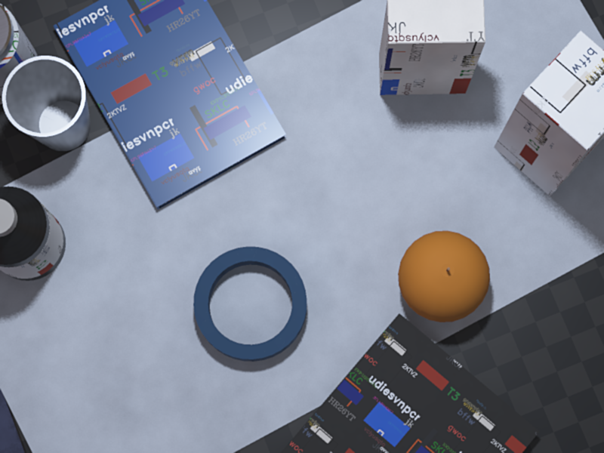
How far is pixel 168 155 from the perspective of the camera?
1386mm

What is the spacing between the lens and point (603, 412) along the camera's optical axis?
1.356 m

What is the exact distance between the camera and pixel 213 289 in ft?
4.512

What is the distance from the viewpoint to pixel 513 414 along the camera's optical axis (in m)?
1.342

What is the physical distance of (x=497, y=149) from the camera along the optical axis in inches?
54.84

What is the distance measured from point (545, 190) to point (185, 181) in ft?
1.093

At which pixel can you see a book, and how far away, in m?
(170, 90), 1.397 m

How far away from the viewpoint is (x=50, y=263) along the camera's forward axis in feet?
4.430

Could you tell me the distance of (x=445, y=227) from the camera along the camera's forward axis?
1385 millimetres

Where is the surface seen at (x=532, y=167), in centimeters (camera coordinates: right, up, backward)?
(20.9, 5.3, -135.7)

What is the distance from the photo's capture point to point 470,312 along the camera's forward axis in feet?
4.352

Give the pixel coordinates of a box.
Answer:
(558, 116)

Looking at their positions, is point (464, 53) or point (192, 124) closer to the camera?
point (464, 53)

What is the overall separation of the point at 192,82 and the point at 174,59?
0.093 feet

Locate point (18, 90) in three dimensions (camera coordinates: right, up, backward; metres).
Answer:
(-0.252, 0.121, -1.330)

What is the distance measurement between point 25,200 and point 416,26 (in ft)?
1.191

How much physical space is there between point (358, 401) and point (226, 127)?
11.06 inches
